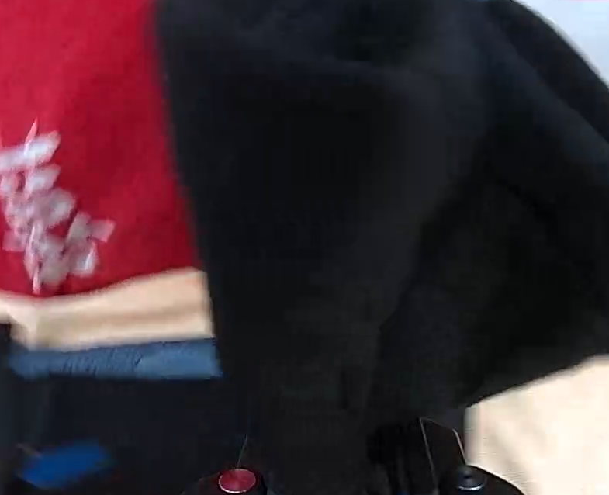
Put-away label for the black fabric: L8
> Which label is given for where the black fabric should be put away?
The black fabric should go to L8.
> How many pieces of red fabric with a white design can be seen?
There is one piece of red fabric with a white design.
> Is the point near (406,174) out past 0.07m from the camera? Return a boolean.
True
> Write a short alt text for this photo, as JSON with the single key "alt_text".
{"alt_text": "Blurry close-up of black fabric beside red fabric with a white design, over a beige surface"}
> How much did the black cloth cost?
Can't tell from the photo
